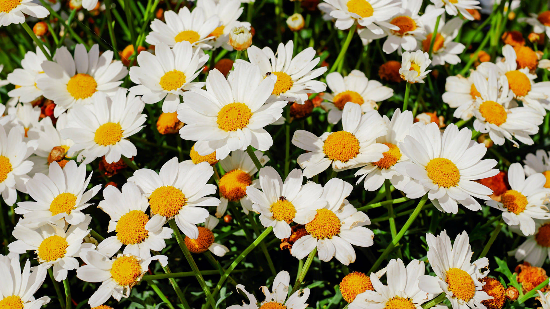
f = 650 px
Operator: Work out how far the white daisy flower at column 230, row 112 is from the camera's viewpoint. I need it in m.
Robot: about 0.253m
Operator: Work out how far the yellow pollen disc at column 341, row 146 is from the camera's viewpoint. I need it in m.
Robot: about 0.262m
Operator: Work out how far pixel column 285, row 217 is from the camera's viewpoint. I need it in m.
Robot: about 0.247m
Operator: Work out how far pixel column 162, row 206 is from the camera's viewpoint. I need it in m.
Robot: about 0.242m
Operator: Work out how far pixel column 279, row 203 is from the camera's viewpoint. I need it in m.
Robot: about 0.250m
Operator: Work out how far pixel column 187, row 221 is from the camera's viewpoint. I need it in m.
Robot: about 0.242m
